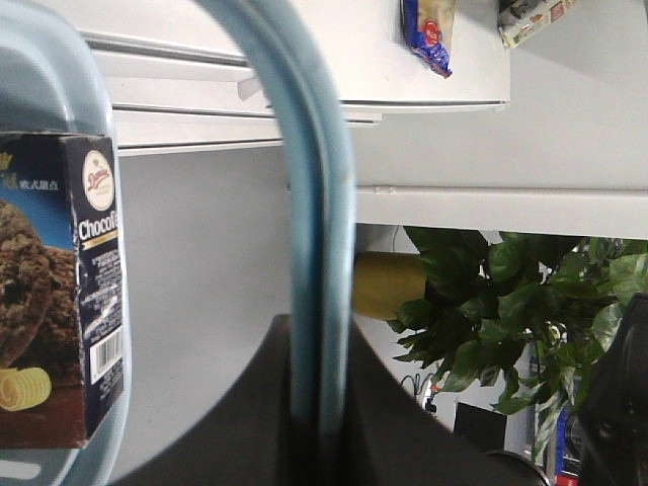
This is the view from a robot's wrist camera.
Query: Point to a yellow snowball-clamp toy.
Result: Not in frame.
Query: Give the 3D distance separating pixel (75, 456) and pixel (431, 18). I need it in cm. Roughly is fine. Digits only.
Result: 56
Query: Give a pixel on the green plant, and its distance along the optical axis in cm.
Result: (506, 305), 146 cm
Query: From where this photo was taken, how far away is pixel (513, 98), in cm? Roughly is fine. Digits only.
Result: 120
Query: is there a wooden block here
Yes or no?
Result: No.
